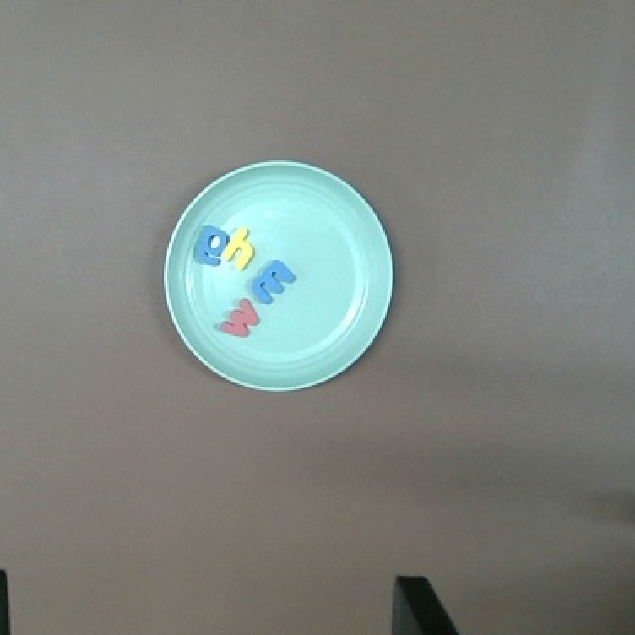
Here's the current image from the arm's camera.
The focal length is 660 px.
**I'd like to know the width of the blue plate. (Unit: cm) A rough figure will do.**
Approximately 20 centimeters.

